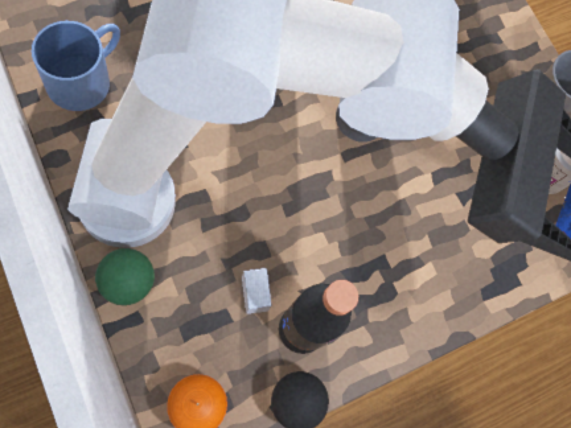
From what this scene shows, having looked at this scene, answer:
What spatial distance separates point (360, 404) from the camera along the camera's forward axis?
1624mm

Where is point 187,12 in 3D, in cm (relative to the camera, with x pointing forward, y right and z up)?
(39.7, -5.9, 12.1)

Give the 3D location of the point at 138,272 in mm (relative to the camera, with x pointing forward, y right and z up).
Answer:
(764, -166, -66)

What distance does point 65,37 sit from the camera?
0.849 m

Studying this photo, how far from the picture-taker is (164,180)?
2.719ft

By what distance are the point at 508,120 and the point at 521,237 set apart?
10.4 centimetres

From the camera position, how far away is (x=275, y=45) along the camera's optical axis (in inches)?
16.62

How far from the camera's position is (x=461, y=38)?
99.4cm

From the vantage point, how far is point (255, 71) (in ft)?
1.318

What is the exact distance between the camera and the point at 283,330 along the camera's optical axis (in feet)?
2.592

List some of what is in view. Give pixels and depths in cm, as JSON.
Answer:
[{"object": "ball", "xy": [299, 402], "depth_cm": 74.2}, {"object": "bottle", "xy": [317, 316], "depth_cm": 66.3}]

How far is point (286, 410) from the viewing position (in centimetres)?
74.5
